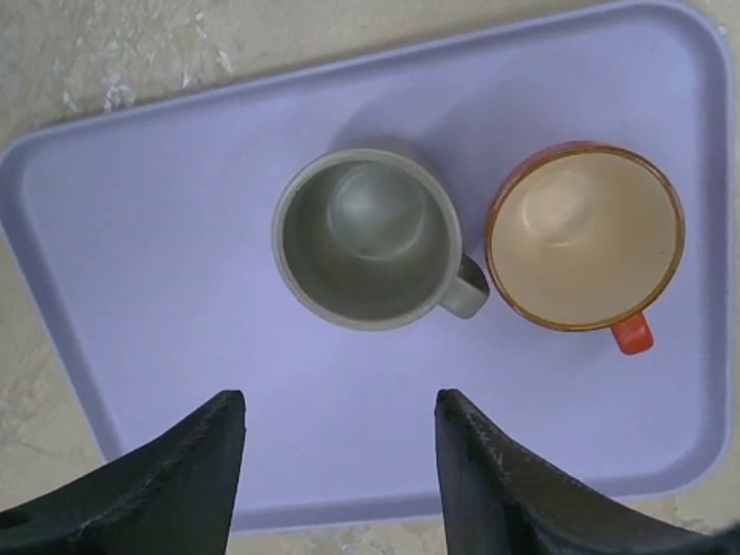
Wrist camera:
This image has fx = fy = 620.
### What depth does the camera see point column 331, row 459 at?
Roughly 316 millimetres.

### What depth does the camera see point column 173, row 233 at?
Roughly 280 millimetres.

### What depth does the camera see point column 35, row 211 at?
Roughly 284 millimetres.

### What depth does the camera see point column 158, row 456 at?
Roughly 98 millimetres.

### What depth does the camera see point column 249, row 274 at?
Roughly 283 millimetres.

